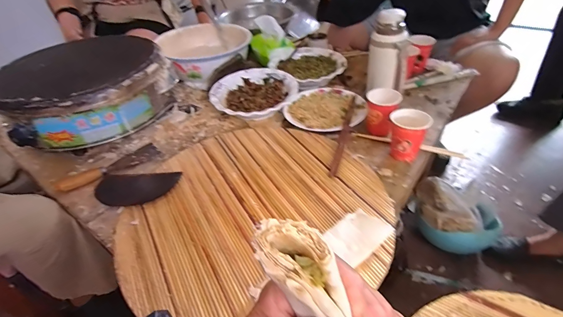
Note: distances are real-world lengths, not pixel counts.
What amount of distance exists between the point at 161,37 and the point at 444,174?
3.900 ft

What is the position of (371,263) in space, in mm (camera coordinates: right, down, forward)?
(128, 150, 432)

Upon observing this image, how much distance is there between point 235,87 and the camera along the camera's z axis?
84.8 centimetres

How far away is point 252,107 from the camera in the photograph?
0.749 m

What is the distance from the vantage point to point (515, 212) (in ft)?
3.617

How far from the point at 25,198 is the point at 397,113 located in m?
0.728

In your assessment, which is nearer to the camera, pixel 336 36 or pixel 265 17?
pixel 265 17

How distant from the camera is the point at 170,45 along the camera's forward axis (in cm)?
100.8

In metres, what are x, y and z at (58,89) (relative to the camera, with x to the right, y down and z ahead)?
(-0.630, -0.194, 0.853)

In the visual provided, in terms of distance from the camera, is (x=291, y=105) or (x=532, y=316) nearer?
(x=532, y=316)

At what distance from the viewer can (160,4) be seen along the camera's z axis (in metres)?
1.302

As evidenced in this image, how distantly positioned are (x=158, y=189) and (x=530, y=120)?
1.688m

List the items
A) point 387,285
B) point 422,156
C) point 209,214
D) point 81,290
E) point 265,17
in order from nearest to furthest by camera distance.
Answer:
point 209,214, point 422,156, point 81,290, point 387,285, point 265,17

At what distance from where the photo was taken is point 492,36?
3.462ft

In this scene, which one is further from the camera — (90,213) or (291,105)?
(291,105)

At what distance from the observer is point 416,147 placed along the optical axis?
589 millimetres

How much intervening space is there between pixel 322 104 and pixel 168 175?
1.249 ft

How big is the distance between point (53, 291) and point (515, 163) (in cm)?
188.8

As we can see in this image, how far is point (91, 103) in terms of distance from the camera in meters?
0.629

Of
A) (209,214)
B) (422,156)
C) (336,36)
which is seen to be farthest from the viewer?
(336,36)

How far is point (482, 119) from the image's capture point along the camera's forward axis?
153.4 cm

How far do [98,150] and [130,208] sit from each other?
24.9cm

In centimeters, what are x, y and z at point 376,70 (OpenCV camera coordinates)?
(23.3, -21.6, 75.1)
